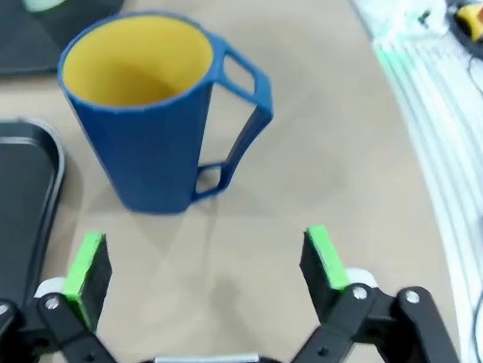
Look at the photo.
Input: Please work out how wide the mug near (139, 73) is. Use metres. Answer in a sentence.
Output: The mug near (139, 73) has a width of 0.091 m.
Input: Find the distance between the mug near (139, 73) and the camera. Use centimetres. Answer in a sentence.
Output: Seen from the camera, the mug near (139, 73) lies at a depth of 21.2 cm.
